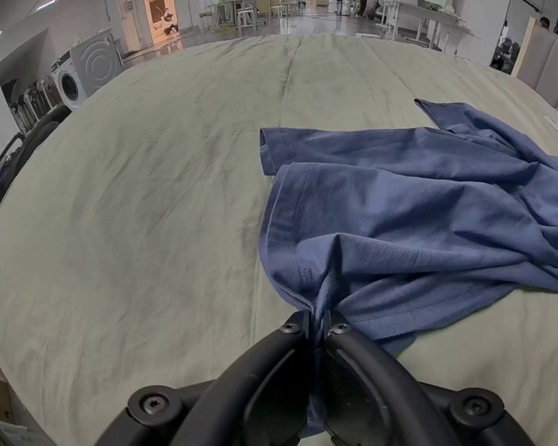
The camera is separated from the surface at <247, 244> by 16.7 centimeters.
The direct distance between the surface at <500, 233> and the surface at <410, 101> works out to 26.3 centimeters.
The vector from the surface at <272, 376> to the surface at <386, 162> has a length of 19.0 centimeters.
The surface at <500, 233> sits 11.2 centimeters from the camera.
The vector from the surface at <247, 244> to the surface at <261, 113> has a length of 18.8 centimeters.
